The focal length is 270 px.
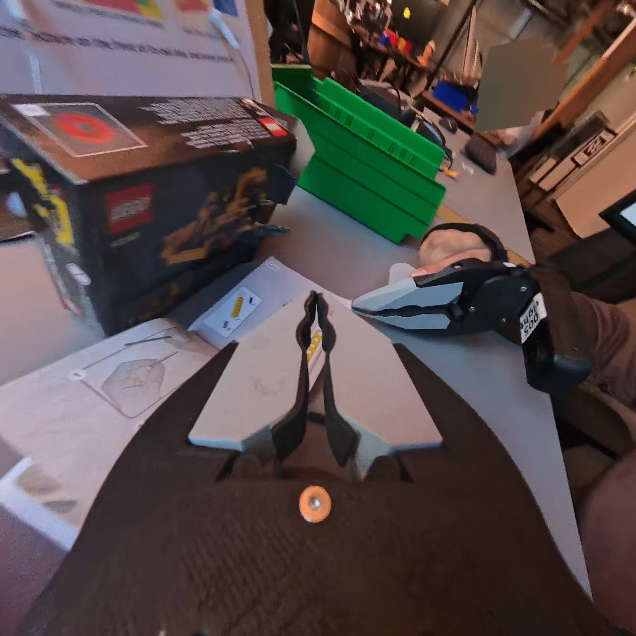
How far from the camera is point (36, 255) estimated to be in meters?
0.189

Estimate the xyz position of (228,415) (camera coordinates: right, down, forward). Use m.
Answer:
(-0.024, 0.026, 0.070)

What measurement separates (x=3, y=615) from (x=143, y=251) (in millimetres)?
154

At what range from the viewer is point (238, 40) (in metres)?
0.240

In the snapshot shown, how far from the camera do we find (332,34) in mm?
2759

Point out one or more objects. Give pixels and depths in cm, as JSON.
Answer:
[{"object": "black set box", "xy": [155, 213], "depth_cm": 12.3}, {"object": "open instruction booklet", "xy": [261, 302], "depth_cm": 23.9}, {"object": "grey table", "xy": [344, 240], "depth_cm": 36.2}]

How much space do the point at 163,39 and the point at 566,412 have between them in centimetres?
61.3

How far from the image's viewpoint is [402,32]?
4.343 m

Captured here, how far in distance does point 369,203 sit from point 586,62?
25.489 ft

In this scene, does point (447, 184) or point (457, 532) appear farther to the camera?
point (447, 184)

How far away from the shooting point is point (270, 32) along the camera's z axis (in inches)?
82.98

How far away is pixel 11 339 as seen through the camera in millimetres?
155

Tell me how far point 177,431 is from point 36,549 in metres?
0.121

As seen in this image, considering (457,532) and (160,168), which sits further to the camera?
(160,168)

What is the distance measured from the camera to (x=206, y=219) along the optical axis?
0.161m

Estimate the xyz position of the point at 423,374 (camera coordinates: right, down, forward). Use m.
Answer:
(0.033, 0.017, 0.083)

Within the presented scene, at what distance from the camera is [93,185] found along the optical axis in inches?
3.59

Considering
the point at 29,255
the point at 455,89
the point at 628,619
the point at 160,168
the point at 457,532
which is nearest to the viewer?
the point at 457,532
